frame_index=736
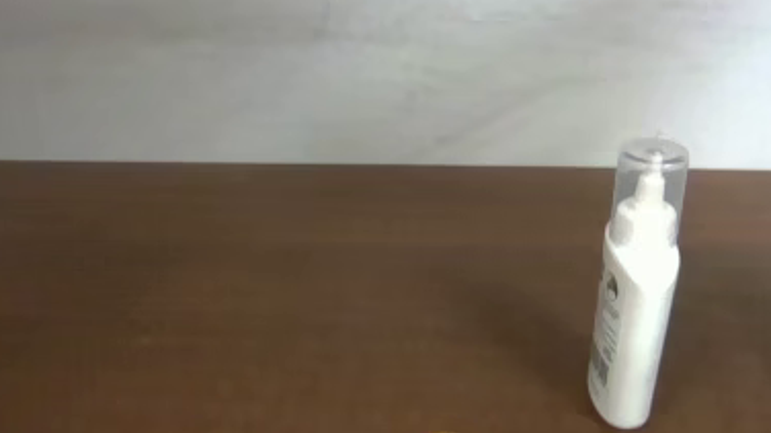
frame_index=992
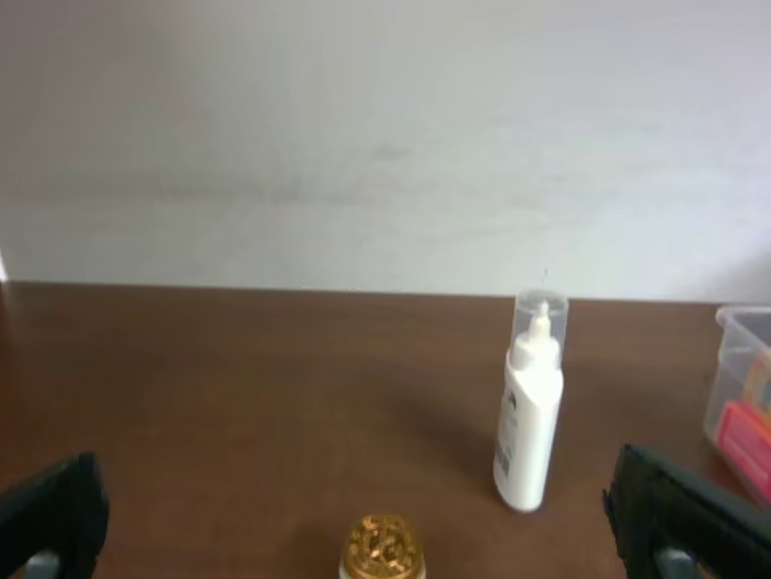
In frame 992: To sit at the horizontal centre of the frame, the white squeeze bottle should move left.
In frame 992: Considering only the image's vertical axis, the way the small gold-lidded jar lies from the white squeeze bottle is down.
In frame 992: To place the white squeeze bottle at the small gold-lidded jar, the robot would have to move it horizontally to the left in the image.
